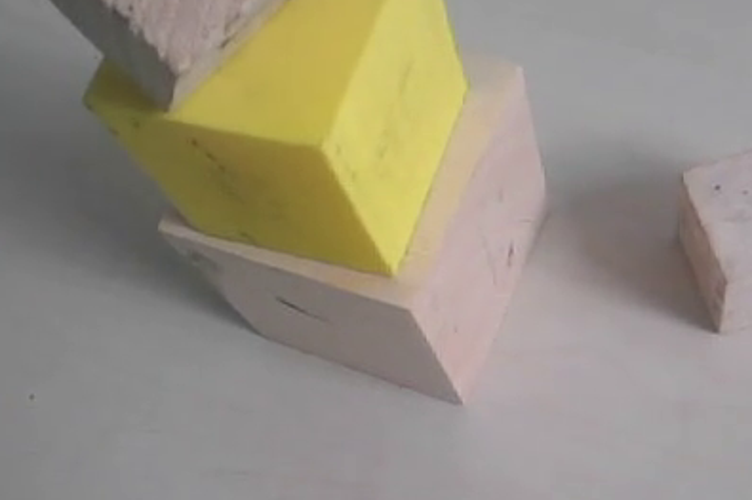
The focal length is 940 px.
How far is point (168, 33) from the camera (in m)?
0.173
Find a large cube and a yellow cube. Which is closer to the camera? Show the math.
Large cube: pixel (417, 329), depth ≈ 25.1 cm
Yellow cube: pixel (307, 149), depth ≈ 18.9 cm
Depths: 18.9 < 25.1
Answer: yellow cube
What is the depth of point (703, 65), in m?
0.339
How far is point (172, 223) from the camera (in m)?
0.265
